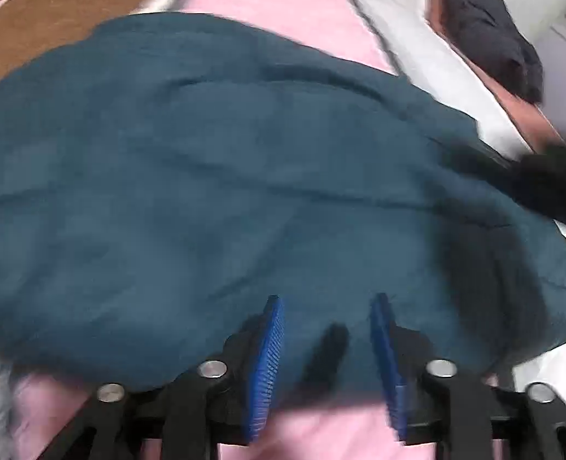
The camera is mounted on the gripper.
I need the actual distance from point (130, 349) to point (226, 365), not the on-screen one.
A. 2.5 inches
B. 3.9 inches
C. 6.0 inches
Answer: A. 2.5 inches
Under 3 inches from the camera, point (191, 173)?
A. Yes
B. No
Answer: B. No
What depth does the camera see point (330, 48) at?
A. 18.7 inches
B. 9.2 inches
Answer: A. 18.7 inches
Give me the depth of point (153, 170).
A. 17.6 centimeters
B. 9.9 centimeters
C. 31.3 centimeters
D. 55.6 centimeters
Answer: A. 17.6 centimeters
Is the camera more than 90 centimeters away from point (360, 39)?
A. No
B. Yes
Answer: A. No
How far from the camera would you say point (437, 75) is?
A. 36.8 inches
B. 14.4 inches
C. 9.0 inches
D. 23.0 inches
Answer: D. 23.0 inches
